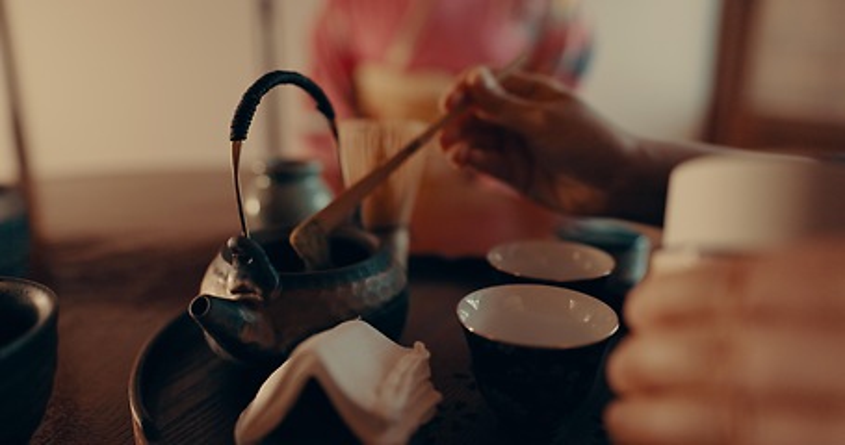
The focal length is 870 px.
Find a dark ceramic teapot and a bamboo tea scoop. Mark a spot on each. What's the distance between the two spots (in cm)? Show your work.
Dark ceramic teapot: pixel (277, 279), depth ~ 45.5 cm
Bamboo tea scoop: pixel (363, 188), depth ~ 56.5 cm
Offset in the image plane ~ 6.4 cm
Depth offset = 56.5 - 45.5 = 11.0 cm
Straight-line distance = sqrt(offset in the image plane**2 + depth offset**2) = sqrt(6.4**2 + 11.0**2) = 12.7 cm
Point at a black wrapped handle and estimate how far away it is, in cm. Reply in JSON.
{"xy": [264, 89], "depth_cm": 48.6}
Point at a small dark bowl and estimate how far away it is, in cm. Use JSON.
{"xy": [535, 351], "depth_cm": 42.2}
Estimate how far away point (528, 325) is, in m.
0.49
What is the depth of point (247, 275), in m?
0.45
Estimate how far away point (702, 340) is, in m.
0.34
